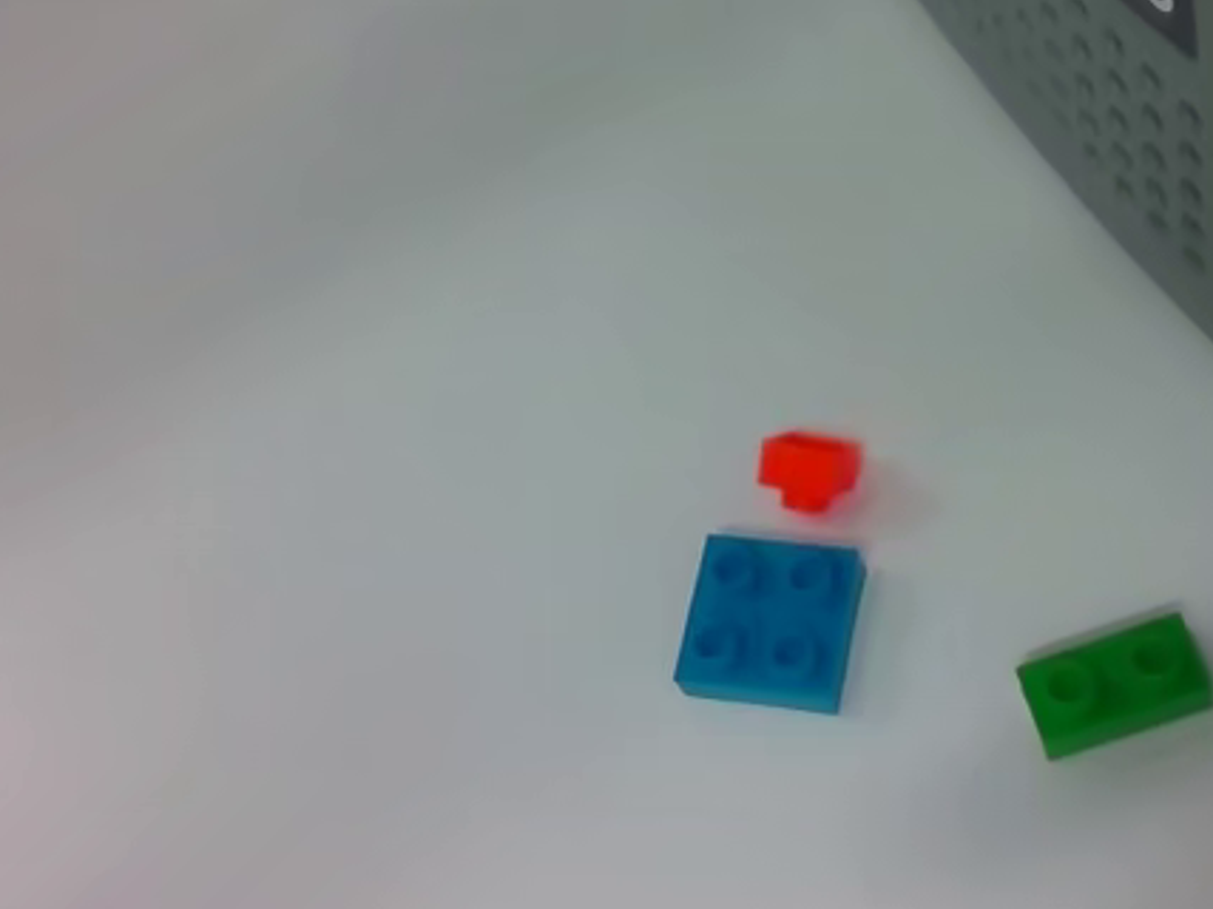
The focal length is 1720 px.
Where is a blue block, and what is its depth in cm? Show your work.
Location: (774, 612)
Edges: (690, 606), (849, 637)
Apparent span = sqrt((849 - 690)^2 + (637 - 606)^2) = 162 px
Actual span: about 3.1 cm
Depth = focal length * actual span / apparent span = 1720 * 3.1 / 162 = 32.9 cm
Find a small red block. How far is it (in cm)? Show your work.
Location: (811, 470)
Edges: (759, 466), (855, 479)
Apparent span = sqrt((855 - 759)^2 + (479 - 466)^2) = 97 px
Actual span: about 1.9 cm
Depth = focal length * actual span / apparent span = 1720 * 1.9 / 97 = 33.7 cm
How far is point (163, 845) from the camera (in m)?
0.349
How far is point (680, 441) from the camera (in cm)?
36.2
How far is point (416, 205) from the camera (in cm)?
41.4
